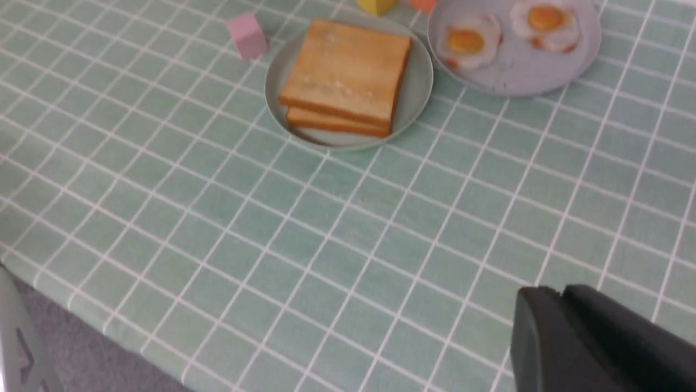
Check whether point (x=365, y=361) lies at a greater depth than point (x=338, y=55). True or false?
False
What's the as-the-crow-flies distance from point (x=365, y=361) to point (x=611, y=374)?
36.5 centimeters
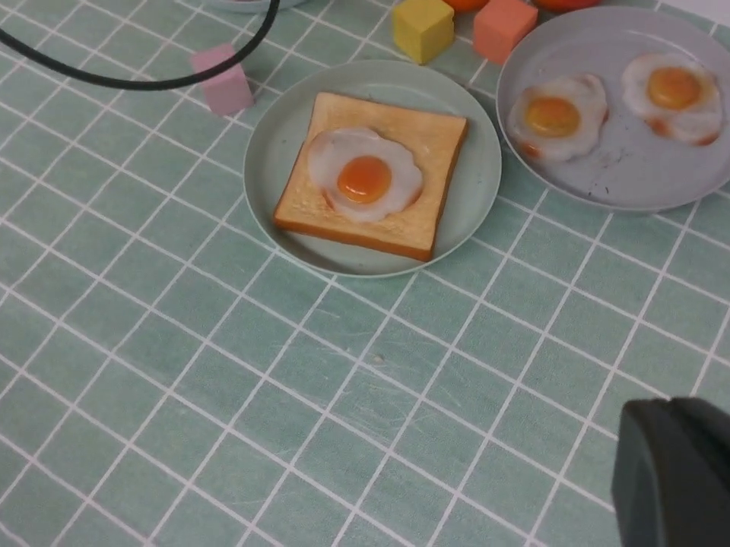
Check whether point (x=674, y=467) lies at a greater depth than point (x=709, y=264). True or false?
False
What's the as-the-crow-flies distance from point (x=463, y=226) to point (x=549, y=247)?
6.2 centimeters
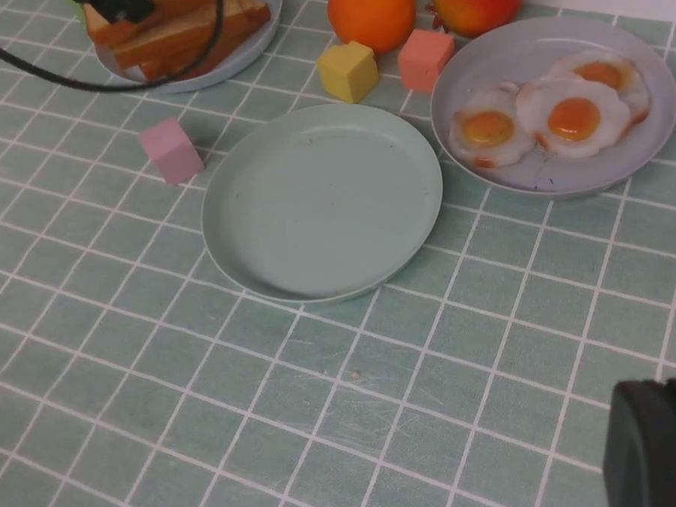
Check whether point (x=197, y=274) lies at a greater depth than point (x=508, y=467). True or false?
True
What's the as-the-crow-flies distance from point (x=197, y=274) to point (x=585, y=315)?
28.7 centimeters
